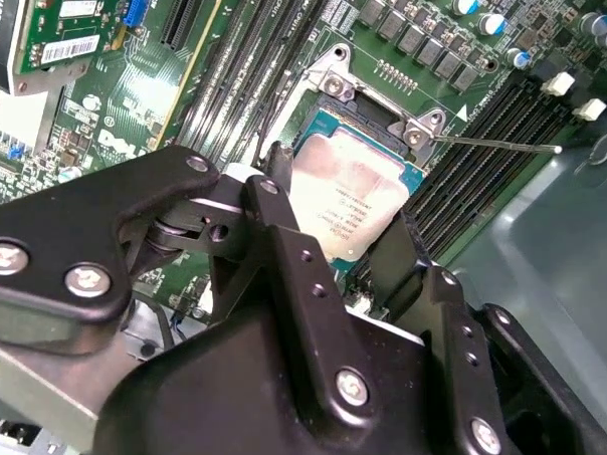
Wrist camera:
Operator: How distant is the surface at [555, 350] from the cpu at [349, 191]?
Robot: 0.101 m
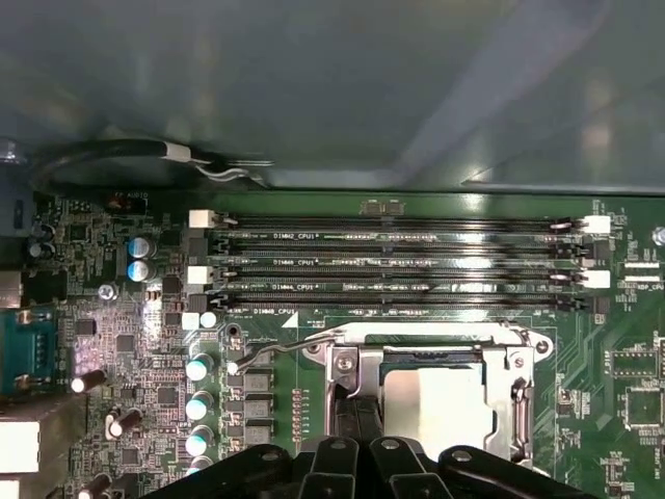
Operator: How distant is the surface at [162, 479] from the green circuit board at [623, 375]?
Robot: 0.197 m
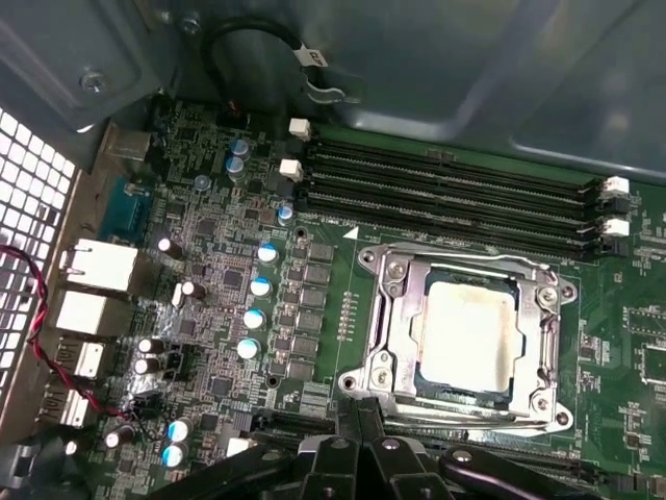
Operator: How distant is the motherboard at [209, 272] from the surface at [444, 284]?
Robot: 0.105 m
